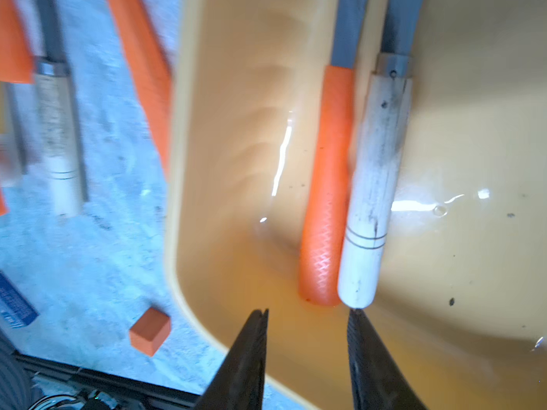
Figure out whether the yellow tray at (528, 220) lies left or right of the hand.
Looks like right.

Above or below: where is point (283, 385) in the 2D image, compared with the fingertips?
In the 2D image, point (283, 385) is below the fingertips.

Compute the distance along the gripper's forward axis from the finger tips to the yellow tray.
2.0 inches more.

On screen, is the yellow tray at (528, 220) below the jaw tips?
No.

